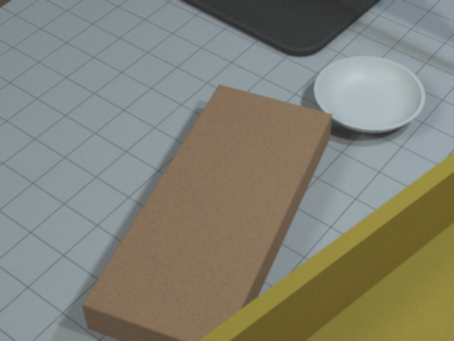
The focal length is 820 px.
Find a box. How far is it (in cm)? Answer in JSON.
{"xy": [211, 221], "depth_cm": 58.5}
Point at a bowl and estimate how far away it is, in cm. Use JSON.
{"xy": [369, 94], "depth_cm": 71.3}
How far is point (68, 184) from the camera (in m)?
0.652
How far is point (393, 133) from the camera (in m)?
0.686
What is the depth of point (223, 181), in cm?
61.0
